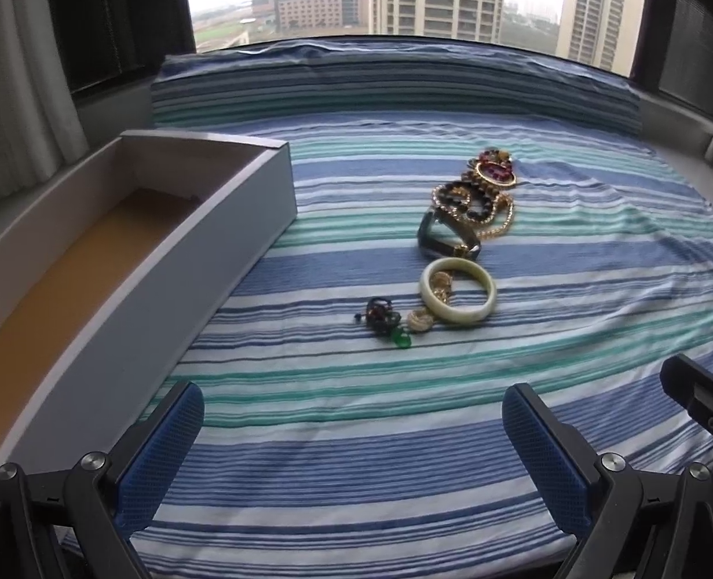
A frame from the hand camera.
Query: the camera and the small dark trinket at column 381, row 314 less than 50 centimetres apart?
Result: Yes
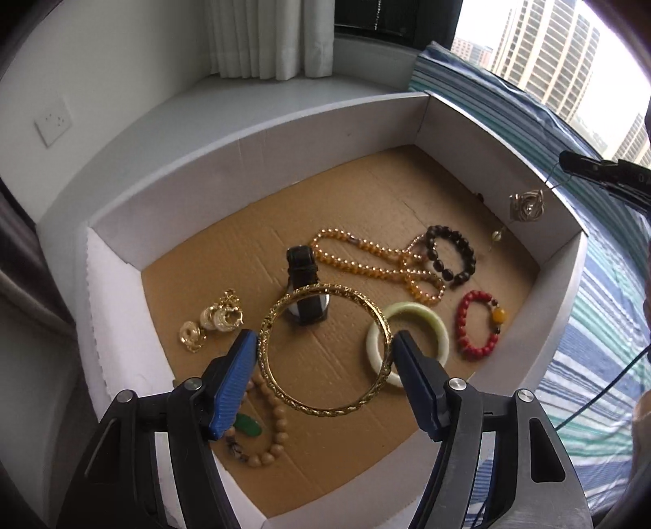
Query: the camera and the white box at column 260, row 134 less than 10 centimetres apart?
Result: No
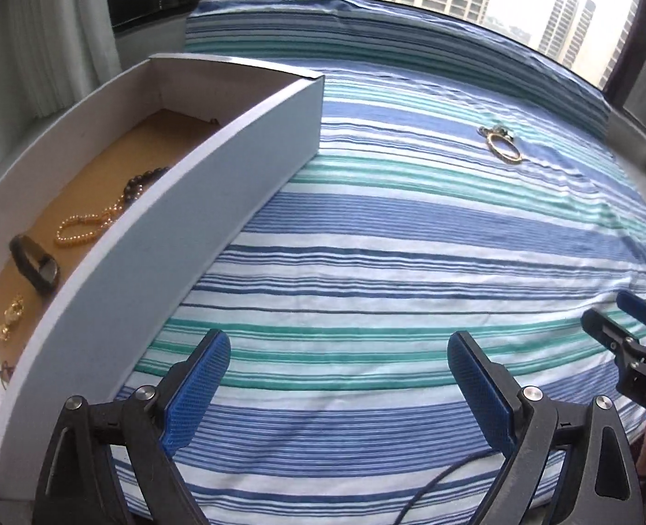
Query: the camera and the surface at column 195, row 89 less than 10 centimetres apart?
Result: No
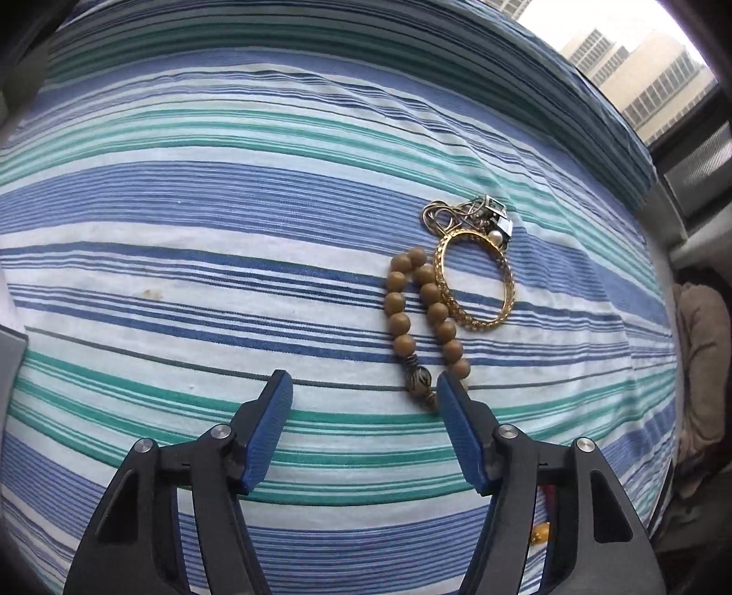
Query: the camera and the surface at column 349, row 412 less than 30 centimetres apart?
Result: Yes
